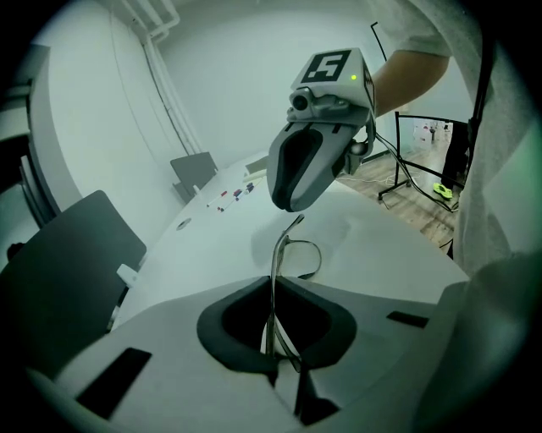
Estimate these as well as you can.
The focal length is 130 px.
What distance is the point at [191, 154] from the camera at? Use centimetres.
Relative to the camera, the point at [191, 154] sits at a depth of 111.3 cm.

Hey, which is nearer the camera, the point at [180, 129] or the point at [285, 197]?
Between the point at [180, 129] and the point at [285, 197], the one closer to the camera is the point at [285, 197].

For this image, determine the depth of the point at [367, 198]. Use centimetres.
In this image, the depth of the point at [367, 198] is roughly 20.8 cm.

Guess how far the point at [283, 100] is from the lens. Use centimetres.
The z-distance from the camera to the point at [283, 100] is 117.2 cm.

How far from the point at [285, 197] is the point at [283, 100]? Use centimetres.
The point at [283, 100] and the point at [285, 197] are 167.9 cm apart.

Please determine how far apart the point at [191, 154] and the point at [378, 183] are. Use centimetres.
Between the point at [191, 154] and the point at [378, 183], the distance is 226.9 cm.

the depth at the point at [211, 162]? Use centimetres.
Along the camera's viewing axis, the point at [211, 162] is 125.9 cm out.

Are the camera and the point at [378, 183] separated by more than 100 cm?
yes

